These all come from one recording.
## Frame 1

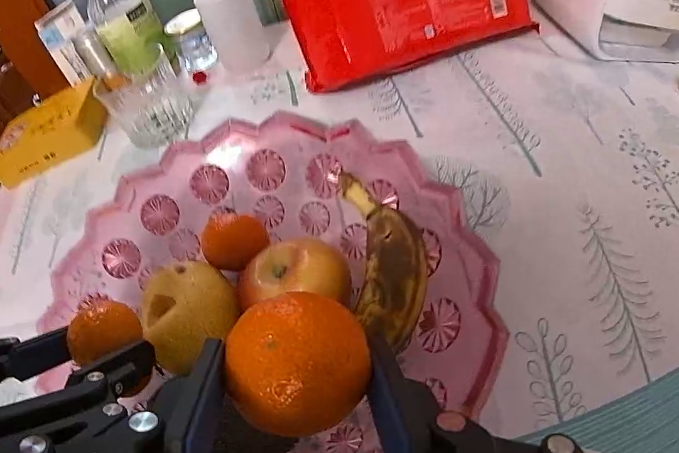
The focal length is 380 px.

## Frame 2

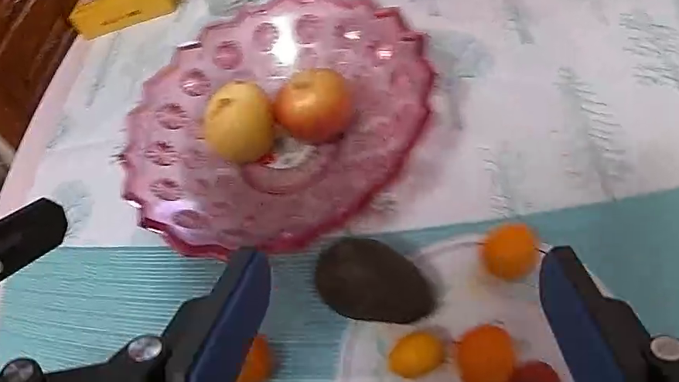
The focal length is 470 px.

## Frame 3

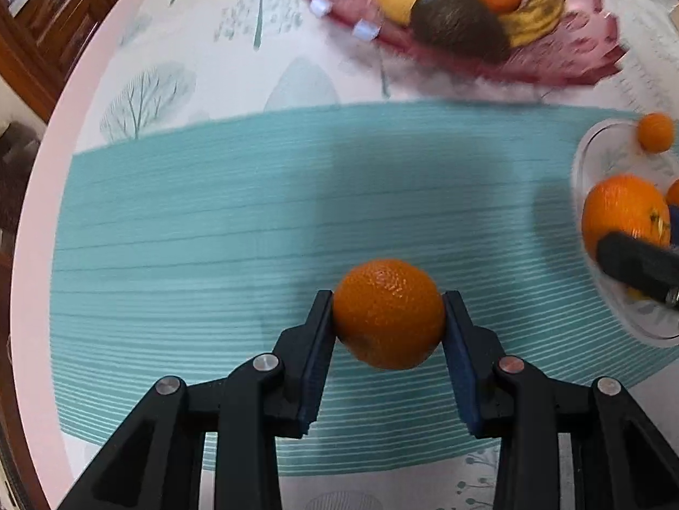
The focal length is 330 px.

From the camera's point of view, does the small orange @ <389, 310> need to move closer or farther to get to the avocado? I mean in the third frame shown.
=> Farther.
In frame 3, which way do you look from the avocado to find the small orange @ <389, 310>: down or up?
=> Down.
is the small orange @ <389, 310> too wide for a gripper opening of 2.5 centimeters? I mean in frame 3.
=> Yes.
